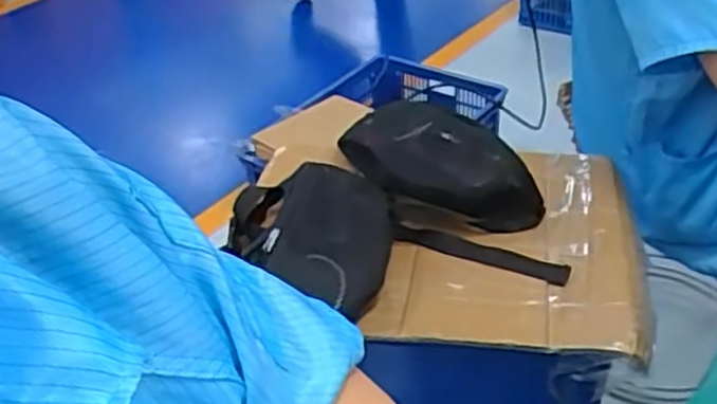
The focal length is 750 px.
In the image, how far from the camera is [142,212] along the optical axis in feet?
0.956

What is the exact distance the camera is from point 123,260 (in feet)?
0.877

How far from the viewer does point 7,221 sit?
0.804 feet

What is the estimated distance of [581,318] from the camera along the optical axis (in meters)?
0.739

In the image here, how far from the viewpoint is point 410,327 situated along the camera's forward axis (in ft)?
2.440

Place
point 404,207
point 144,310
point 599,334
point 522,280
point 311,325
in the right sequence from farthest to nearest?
point 404,207
point 522,280
point 599,334
point 311,325
point 144,310

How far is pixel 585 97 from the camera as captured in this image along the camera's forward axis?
42.31 inches

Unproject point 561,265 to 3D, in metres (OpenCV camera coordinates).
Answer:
(0.215, 0.068, 0.800)

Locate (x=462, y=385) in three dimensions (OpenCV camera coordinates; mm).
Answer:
(106, 187, 767)

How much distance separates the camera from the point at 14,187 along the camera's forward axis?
9.68 inches

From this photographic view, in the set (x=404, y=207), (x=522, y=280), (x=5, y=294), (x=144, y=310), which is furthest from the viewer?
(x=404, y=207)

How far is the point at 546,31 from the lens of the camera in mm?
2597

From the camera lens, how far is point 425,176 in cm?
87.3

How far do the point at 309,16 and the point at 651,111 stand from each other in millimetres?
2086

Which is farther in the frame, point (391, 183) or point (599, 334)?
point (391, 183)

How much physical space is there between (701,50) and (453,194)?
29.3cm

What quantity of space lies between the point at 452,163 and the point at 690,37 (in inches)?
11.16

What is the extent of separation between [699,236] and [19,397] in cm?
95.0

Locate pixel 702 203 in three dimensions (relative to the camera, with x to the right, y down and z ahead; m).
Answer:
(0.441, 0.002, 0.967)

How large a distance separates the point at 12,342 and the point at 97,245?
4.8 centimetres

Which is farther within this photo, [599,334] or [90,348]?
[599,334]

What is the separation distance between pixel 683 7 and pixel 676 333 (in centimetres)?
90.4

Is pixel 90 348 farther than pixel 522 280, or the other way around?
pixel 522 280
